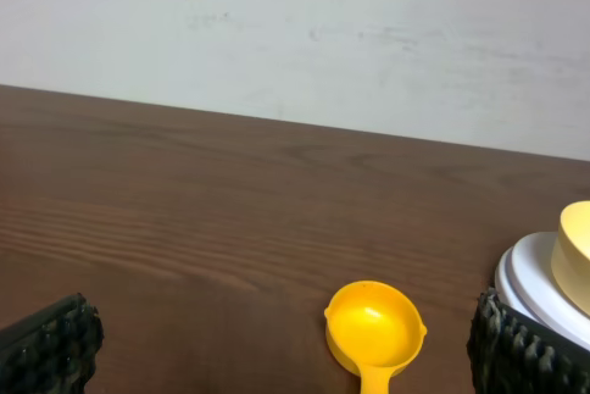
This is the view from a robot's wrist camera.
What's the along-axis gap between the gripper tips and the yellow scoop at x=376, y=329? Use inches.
Looks like 5.6 inches.

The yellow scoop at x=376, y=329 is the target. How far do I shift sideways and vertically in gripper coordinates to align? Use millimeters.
The gripper should go 64 millimeters right and 151 millimeters down.

